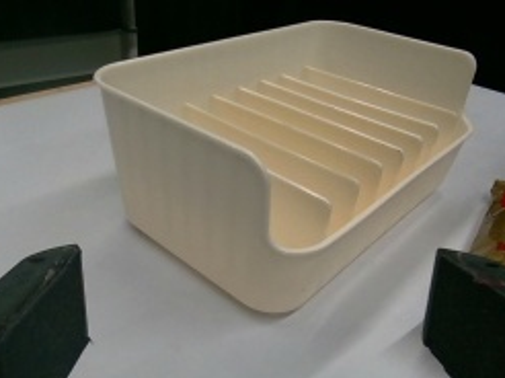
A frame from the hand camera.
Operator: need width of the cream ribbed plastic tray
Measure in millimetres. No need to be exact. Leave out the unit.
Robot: 240
